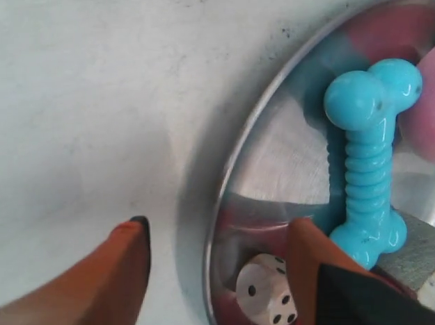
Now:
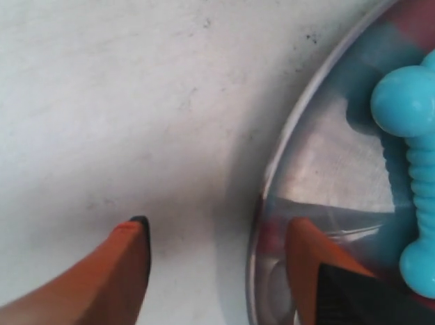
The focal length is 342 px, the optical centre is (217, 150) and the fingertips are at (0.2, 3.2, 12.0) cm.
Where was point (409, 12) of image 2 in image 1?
[363, 27]
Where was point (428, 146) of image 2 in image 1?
[365, 140]
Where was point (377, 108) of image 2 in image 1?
[329, 103]
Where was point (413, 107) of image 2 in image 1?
[359, 105]
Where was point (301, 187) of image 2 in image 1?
[254, 179]
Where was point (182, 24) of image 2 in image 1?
out of view
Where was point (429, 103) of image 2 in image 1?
[371, 103]
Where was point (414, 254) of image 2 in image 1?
[341, 234]
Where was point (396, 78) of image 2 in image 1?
[347, 79]
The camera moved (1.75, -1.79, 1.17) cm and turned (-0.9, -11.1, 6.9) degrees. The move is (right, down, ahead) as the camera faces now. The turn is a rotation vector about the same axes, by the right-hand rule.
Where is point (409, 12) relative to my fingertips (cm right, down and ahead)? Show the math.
Same point in image 1: (363, 27)
Lens distortion: small
Without the rotation = (363, 27) rotated by (0.9, 11.1, -6.9) degrees = (432, -16)
Shift in y = -16 - 12 = -28 px
Pixels from centre = -16 - 150 = -166 px
Depth = (focal length * move down - pixels from centre * move ahead) / shift = (342 * (-1.79) - (-166) * 1.17) / (-28) = (-612.18 - (-194.22)) / (-28) = -417.96 / (-28) = 14.9 cm
Right of the camera = (x - centre x) * depth / focal length = (409 - 217) * 14.9 / 342 = 8.4 cm
Down from the camera = (y - centre y) * depth / focal length = (12 - 150) * 14.9 / 342 = -6.0 cm
Offset = (right, down, depth) - fingertips = (8.4, -6.0, 14.9) - (0.2, 3.2, 12.0) = (8.2, -9.2, 2.9) cm
Between the fingers? no
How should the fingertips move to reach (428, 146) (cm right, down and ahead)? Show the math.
Same point in image 1: (365, 140)
Lens distortion: small
Without the rotation = (365, 140) rotated by (0.9, 11.1, -6.9) degrees = (449, 109)
Shift in y = 109 - 146 = -37 px
Pixels from centre = 109 - 150 = -41 px
Depth = (focal length * move down - pixels from centre * move ahead) / shift = (342 * (-1.79) - (-41) * 1.17) / (-37) = (-612.18 - (-47.97)) / (-37) = -564.21 / (-37) = 15.2 cm
Right of the camera = (x - centre x) * depth / focal length = (428 - 217) * 15.2 / 342 = 9.4 cm
Down from the camera = (y - centre y) * depth / focal length = (146 - 150) * 15.2 / 342 = -0.2 cm
Offset = (right, down, depth) - fingertips = (9.4, -0.2, 15.2) - (0.2, 3.2, 12.0) = (9.2, -3.4, 3.2) cm
Between the fingers? no
